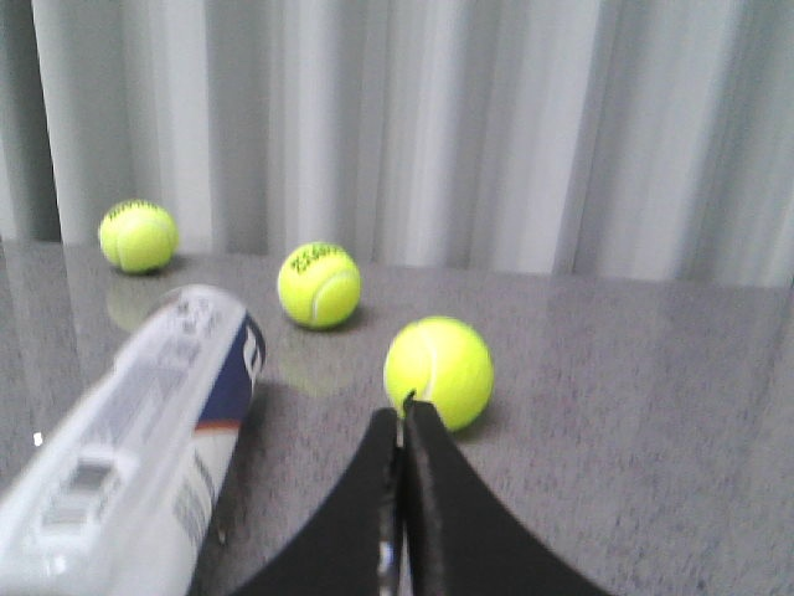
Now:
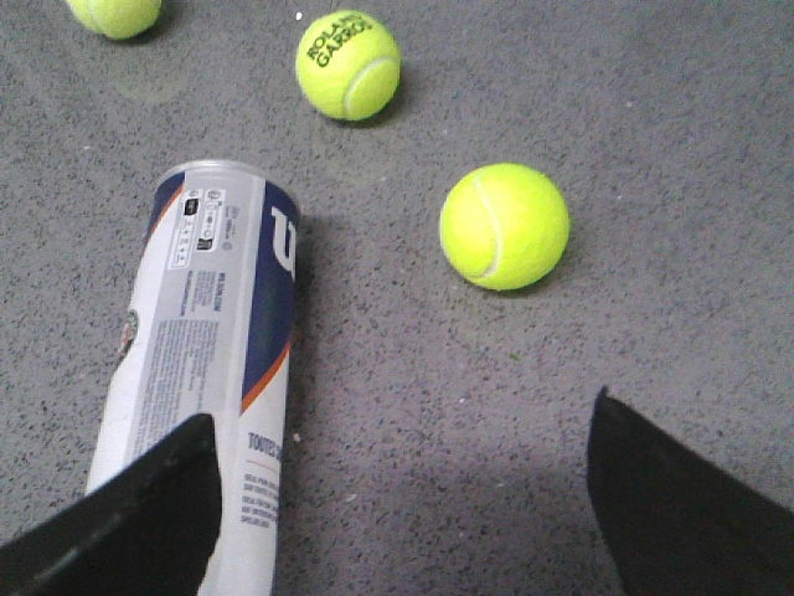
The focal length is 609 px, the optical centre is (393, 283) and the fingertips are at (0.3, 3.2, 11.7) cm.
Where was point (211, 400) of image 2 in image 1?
[169, 417]
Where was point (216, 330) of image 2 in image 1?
[185, 378]
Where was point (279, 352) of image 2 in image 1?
[231, 422]
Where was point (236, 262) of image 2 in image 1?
[212, 343]
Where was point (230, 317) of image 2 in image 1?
[199, 372]
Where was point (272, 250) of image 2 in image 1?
[242, 352]
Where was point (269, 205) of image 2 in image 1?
[246, 324]
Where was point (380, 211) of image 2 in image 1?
[332, 385]
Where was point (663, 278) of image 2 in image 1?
[577, 442]
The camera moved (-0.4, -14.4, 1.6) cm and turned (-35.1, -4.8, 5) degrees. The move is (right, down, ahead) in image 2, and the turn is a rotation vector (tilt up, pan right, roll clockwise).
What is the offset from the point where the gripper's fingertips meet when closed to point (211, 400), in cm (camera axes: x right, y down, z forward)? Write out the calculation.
In image 1: (169, 417)
Lens distortion: small
Corrected for the turn = (169, 417) rotated by (35.1, 4.8, -5) degrees = (213, 48)
Disparity in y = 48 - 400 = -352 px
Pixels from centre = 48 - 283 = -235 px
Depth = (focal length * move down - pixels from centre * move ahead) / disparity = (609 * (-14.4) - (-235) * 1.6) / (-352) = (-8769.6 - (-376)) / (-352) = -8393.6 / (-352) = 23.8 cm
Right of the camera = (x - centre x) * depth / focal length = (211 - 393) * 23.8 / 609 = -7.1 cm
Down from the camera = (y - centre y) * depth / focal length = (400 - 283) * 23.8 / 609 = 4.6 cm
Offset = (right, down, depth) - fingertips = (-7.1, 4.6, 23.8) - (0.3, 3.2, 11.7) = (-7.4, 1.4, 12.1) cm
Would closing now pinch that exact spot? no
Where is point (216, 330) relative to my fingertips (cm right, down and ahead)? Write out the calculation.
In image 1: (185, 378)
Lens distortion: small
Corrected for the turn = (185, 378) rotated by (35.1, 4.8, -5) degrees = (218, 4)
Disparity in y = 4 - 330 = -326 px
Pixels from centre = 4 - 283 = -279 px
Depth = (focal length * move down - pixels from centre * move ahead) / disparity = (609 * (-14.4) - (-279) * 1.6) / (-326) = (-8769.6 - (-446.4)) / (-326) = -8323.2 / (-326) = 25.5 cm
Right of the camera = (x - centre x) * depth / focal length = (216 - 393) * 25.5 / 609 = -7.4 cm
Down from the camera = (y - centre y) * depth / focal length = (330 - 283) * 25.5 / 609 = 2.0 cm
Offset = (right, down, depth) - fingertips = (-7.4, 2.0, 25.5) - (0.3, 3.2, 11.7) = (-7.7, -1.2, 13.8) cm
Would closing now pinch that exact spot? no
